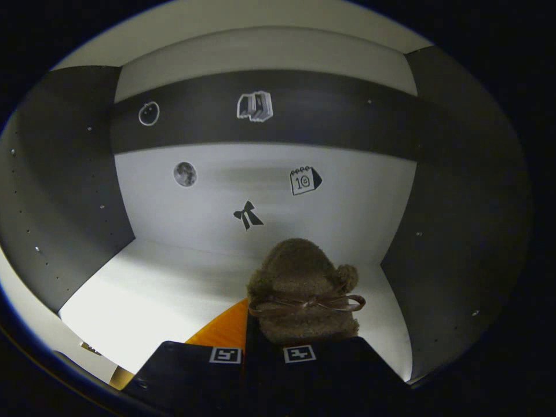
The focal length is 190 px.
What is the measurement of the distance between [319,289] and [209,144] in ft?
0.736

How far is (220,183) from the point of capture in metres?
0.244

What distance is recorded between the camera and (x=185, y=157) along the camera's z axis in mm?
228

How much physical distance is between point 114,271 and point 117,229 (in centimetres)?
9.6

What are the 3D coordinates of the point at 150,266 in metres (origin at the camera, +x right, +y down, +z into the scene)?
(-0.212, 0.110, 0.243)

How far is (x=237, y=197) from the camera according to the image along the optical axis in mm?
252

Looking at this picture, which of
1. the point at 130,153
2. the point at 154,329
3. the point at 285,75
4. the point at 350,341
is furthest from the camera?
the point at 130,153

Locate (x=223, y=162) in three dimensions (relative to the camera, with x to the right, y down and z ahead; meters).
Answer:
(-0.071, -0.070, 0.230)

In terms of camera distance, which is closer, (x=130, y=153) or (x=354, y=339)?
(x=354, y=339)

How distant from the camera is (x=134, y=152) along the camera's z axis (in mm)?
221

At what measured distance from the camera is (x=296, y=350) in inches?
2.40

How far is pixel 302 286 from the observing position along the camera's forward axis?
11.1 centimetres

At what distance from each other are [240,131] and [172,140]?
10.1 cm

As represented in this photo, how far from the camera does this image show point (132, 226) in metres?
0.291

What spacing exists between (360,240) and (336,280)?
0.179 metres

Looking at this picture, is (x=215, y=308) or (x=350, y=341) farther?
(x=215, y=308)

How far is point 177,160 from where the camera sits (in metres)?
0.230
